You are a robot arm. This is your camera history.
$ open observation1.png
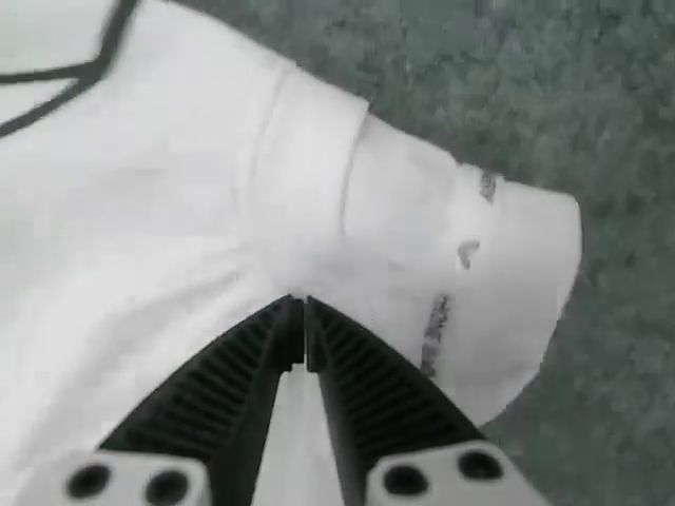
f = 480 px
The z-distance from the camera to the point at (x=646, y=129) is 134 mm.
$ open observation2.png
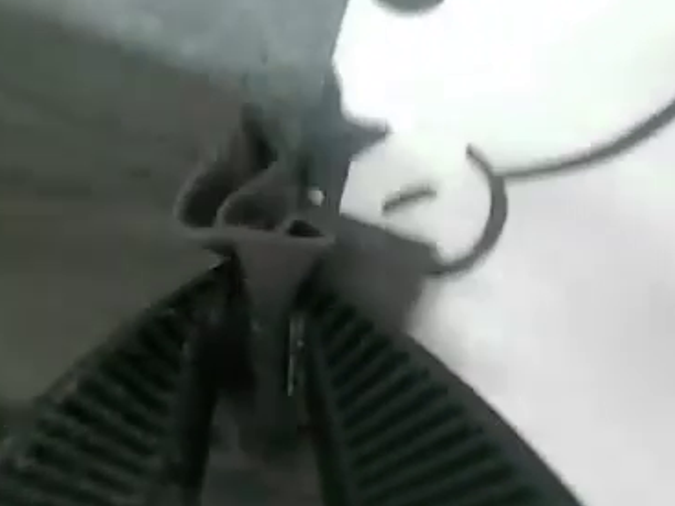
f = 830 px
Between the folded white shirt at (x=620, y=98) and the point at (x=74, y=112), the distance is 81 mm.
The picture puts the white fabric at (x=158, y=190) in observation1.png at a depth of 125 mm.
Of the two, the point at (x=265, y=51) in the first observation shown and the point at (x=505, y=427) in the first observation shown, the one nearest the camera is the point at (x=265, y=51) in the first observation shown.
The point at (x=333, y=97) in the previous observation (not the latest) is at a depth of 123 mm.
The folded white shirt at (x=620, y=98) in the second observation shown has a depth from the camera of 120 mm.
